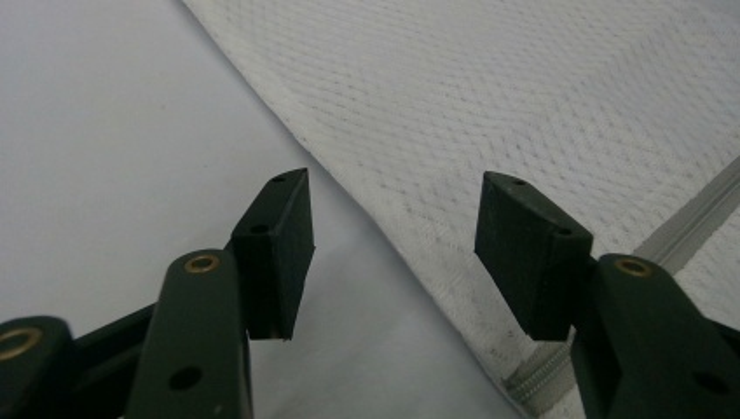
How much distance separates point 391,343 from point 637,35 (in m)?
0.196

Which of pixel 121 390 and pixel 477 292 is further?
pixel 477 292

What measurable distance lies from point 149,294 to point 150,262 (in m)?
0.011

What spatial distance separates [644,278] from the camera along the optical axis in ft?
0.227

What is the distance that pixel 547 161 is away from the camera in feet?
0.484

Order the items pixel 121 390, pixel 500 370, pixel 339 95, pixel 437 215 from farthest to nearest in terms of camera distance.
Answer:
1. pixel 339 95
2. pixel 437 215
3. pixel 500 370
4. pixel 121 390

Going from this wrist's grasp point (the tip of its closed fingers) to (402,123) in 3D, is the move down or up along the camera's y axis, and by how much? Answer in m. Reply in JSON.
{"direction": "up", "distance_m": 0.038}

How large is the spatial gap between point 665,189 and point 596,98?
5.0 centimetres

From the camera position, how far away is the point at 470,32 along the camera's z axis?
0.189 m

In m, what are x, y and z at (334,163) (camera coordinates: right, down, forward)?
(-0.014, -0.018, 0.147)

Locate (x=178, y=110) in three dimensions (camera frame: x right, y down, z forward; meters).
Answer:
(-0.083, -0.043, 0.164)

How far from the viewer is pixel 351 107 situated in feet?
0.531

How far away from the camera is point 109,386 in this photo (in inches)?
2.45

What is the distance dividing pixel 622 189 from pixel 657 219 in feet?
0.050

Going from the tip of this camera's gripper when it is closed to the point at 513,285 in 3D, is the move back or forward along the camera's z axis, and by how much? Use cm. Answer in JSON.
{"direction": "back", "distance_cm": 2.4}

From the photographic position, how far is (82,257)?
12.9cm

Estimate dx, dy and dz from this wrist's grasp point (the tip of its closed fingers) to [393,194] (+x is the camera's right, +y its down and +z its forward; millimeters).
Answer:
(-1, -7, 26)

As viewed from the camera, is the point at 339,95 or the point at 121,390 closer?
the point at 121,390

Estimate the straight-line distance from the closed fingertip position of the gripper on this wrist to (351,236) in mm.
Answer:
29

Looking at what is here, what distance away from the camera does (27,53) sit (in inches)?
7.10

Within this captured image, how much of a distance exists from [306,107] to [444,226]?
7.9 centimetres

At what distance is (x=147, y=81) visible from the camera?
173mm

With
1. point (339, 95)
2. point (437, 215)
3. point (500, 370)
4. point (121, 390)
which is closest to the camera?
point (121, 390)

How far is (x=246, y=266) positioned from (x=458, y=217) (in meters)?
0.080

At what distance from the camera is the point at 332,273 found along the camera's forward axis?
0.418ft

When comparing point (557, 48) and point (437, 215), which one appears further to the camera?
point (557, 48)

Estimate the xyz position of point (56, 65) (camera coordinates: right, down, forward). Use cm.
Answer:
(-14.7, -6.8, 17.7)
